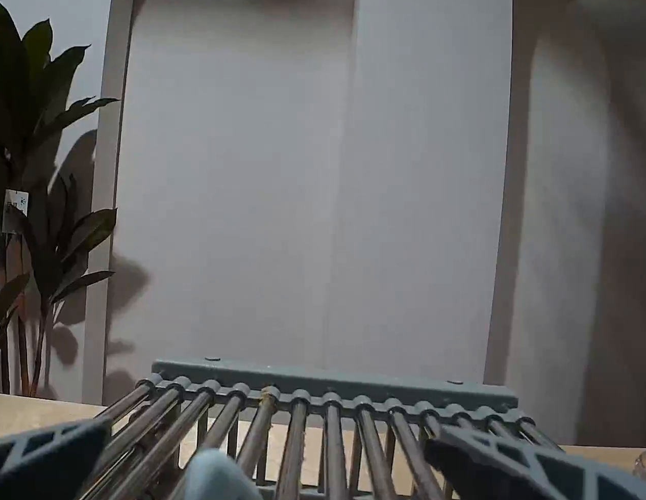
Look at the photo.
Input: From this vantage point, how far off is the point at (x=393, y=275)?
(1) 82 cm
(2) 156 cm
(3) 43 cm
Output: 2
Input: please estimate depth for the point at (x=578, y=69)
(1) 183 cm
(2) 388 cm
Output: 1
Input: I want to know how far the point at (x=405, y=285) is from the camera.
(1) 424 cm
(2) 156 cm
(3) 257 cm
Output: 2
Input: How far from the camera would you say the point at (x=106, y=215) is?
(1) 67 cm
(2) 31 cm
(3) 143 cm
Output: 3
